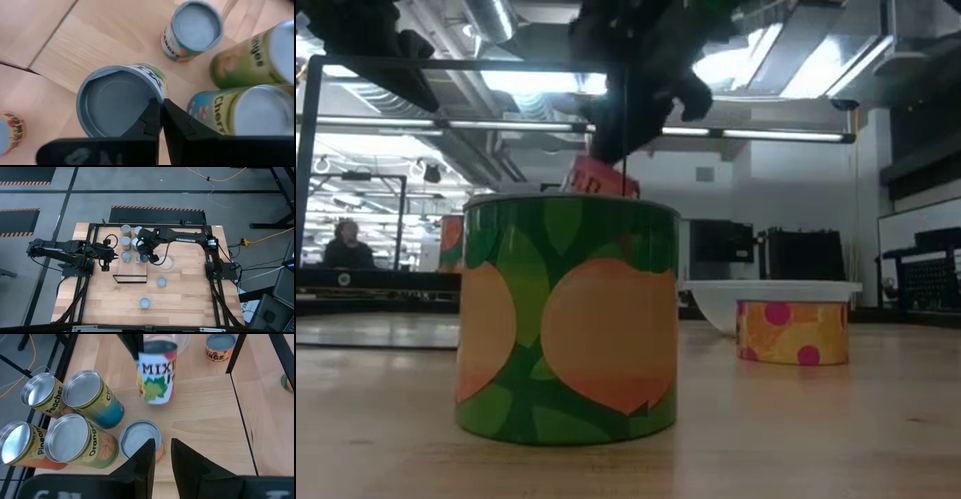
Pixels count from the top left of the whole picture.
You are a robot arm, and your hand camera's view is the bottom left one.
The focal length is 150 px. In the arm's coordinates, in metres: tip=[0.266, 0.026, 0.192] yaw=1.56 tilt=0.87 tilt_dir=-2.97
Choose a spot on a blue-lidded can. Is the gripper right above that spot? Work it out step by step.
Blue-lidded can: at (139, 440)
Going straight down, the gripper lands at: (176, 477)
Error right in the image ≈ -0.047 m
Error up in the image ≈ 0.043 m
Image right, in the arm's axes = (cos(yaw), sin(yaw)) = (cos(1.56), sin(1.56)) = (0.011, 1.000)
Image up, in the arm's axes = (-sin(yaw), cos(yaw)) = (-1.000, 0.011)
Move = error right · image right + error up · image up = -0.047 · (0.011, 1.000) + 0.043 · (-1.000, 0.011) = (-0.044, -0.047) m
New position = tip + move = (0.266, 0.026) + (-0.044, -0.047) = (0.222, -0.021) m
Length of the move = √((-0.044)² + (-0.047)²) = 0.064 m
Lined up (within 0.02 m)? 0.064 ≥ 0.02, so no
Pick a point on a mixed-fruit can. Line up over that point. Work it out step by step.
Mixed-fruit can: at (156, 375)
Going straight down, the gripper lands at: (176, 477)
Error right in the image ≈ -0.010 m
Error up in the image ≈ 0.126 m
Image right, in the arm's axes = (cos(yaw), sin(yaw)) = (cos(1.56), sin(1.56)) = (0.011, 1.000)
Image up, in the arm's axes = (-sin(yaw), cos(yaw)) = (-1.000, 0.011)
Move = error right · image right + error up · image up = -0.010 · (0.011, 1.000) + 0.126 · (-1.000, 0.011) = (-0.126, -0.009) m
New position = tip + move = (0.266, 0.026) + (-0.126, -0.009) = (0.140, 0.017) m
Length of the move = √((-0.126)² + (-0.009)²) = 0.126 m
Already lined up (within 0.02 m)? 0.126 ≥ 0.02, so no
